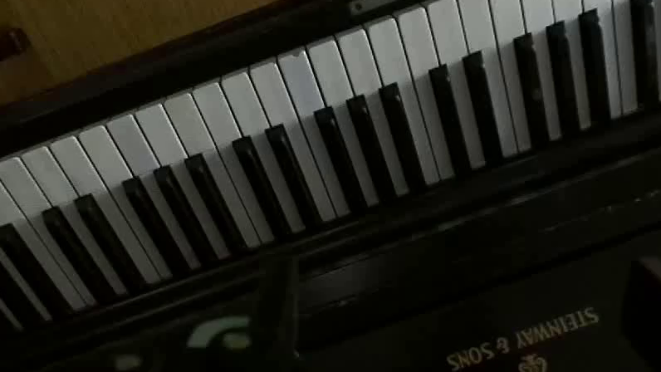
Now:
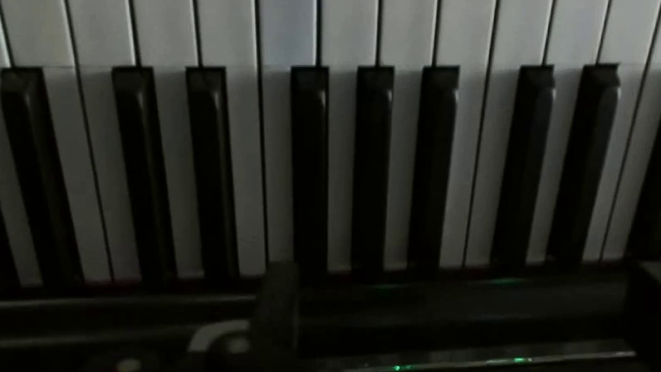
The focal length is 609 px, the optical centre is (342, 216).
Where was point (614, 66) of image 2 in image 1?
[479, 52]
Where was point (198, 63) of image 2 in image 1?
[269, 126]
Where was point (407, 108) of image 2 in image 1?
[378, 112]
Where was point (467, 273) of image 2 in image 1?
[442, 184]
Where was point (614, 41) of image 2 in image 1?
[473, 40]
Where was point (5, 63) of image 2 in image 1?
[185, 156]
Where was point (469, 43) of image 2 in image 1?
[397, 69]
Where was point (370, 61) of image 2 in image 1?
[351, 96]
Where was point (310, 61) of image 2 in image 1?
[321, 106]
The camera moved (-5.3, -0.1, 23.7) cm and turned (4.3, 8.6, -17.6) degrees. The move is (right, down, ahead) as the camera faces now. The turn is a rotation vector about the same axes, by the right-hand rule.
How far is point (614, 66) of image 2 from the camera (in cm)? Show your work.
Match in image 1: (479, 52)
Lens distortion: small
Corrected for the turn = (479, 52) rotated by (-4.3, -8.6, 17.6) degrees = (420, 136)
Parallax in x = 420 - 614 = -194 px
Pixels from centre = 420 - 342 = 78 px
Depth = (focal length * move right - pixels from centre * move ahead) / parallax = (609 * (-5.3) - 78 * 23.7) / (-194) = (-3227.7 - 1848.6) / (-194) = -5076.3 / (-194) = 26.2 cm
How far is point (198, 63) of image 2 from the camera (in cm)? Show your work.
Match in image 1: (269, 126)
Lens distortion: small
Corrected for the turn = (269, 126) rotated by (-4.3, -8.6, 17.6) degrees = (201, 138)
Parallax in y = 138 - 63 = 75 px
Pixels from centre = 138 - 216 = -78 px
Depth = (focal length * move down - pixels from centre * move ahead) / parallax = (609 * (-0.1) - (-78) * 23.7) / 75 = (-60.9 - (-1848.6)) / 75 = 1787.7 / 75 = 23.8 cm
